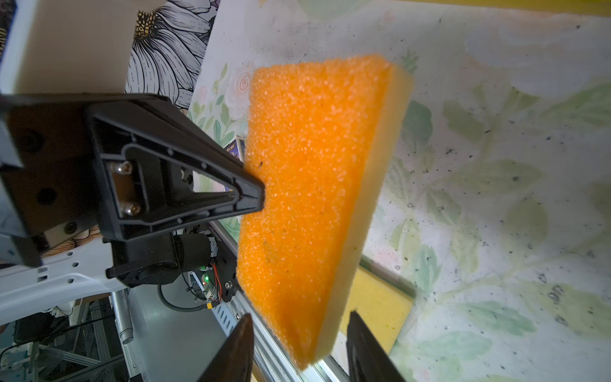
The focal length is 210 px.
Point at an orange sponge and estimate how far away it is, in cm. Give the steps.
Location: (313, 185)
Edge pixels: (262, 316), (339, 59)
Span in pixels = sqrt((339 - 262)^2 + (316 - 59)^2) = 268 px
Physical span: about 11.4 cm
Distance = focal length * physical span / span in pixels = 210 * 11.4 / 268 = 8.9 cm
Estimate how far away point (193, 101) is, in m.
0.496
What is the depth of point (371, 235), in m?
0.240
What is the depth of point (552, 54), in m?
0.166
